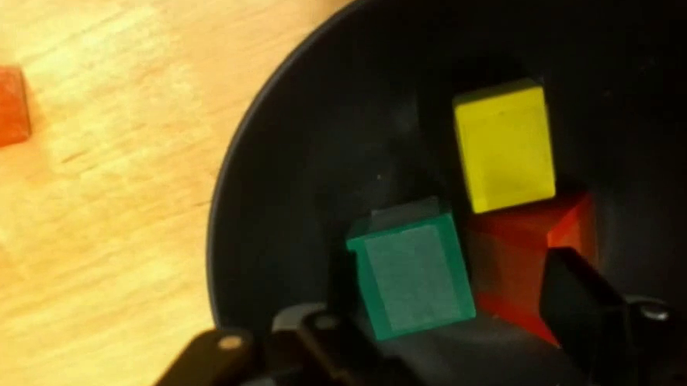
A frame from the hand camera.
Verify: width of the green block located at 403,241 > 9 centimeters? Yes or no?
No

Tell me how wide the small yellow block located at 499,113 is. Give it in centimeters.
2.9 centimeters

